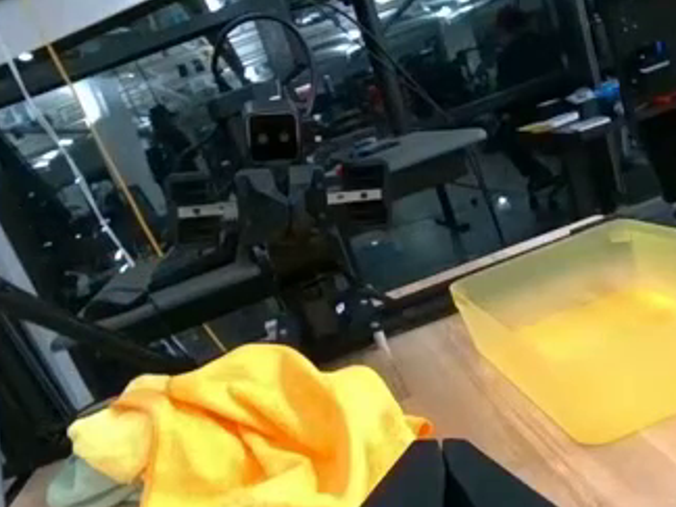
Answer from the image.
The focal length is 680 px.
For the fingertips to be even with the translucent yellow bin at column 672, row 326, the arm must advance 31.4 centimeters.
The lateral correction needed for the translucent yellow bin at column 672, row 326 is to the right.
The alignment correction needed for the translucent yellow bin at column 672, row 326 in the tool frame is 17.4 centimeters to the right and 7.9 centimeters down.
